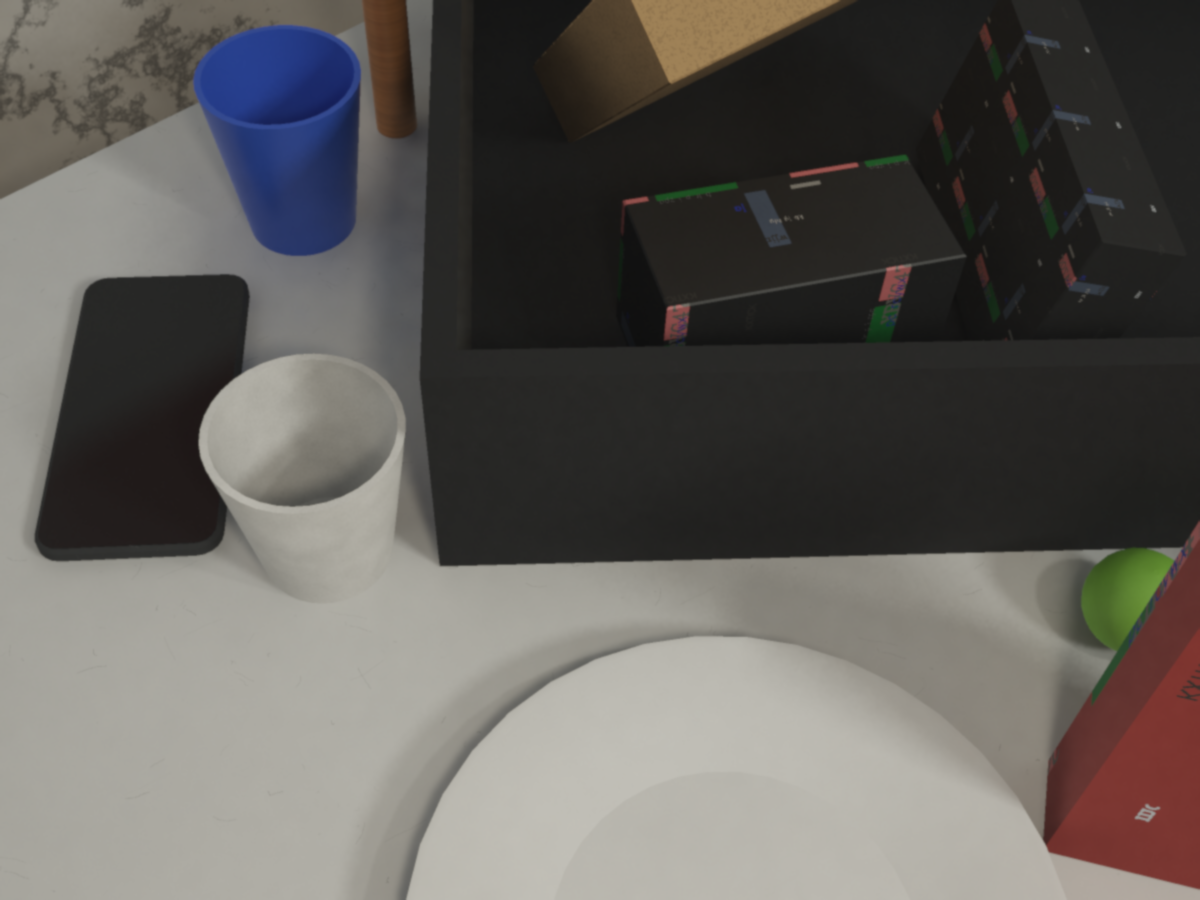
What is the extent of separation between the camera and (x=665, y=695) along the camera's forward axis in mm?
543

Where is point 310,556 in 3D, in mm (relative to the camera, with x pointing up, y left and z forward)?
(-40, 110, 541)

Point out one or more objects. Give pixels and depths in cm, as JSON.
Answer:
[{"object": "box", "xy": [789, 261], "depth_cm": 59.8}]

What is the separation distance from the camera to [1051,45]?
2.120 feet

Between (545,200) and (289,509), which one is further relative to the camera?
(545,200)

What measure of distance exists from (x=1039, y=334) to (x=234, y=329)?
35.9cm

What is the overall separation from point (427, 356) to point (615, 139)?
29.3 centimetres

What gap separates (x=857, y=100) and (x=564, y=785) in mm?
435

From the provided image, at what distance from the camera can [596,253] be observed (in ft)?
2.307

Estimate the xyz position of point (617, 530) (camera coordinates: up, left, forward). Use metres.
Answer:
(-0.033, -0.007, 0.578)

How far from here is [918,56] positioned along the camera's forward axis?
0.807 m

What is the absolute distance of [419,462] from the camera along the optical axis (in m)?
0.625

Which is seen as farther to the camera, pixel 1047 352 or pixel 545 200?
pixel 545 200

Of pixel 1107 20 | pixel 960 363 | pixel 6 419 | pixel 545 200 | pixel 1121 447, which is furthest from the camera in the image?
pixel 1107 20

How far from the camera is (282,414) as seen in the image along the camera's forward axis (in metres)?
0.569

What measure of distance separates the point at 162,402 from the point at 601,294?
8.21 inches

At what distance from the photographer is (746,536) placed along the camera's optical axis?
58.6 centimetres

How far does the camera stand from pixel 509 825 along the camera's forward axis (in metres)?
0.511
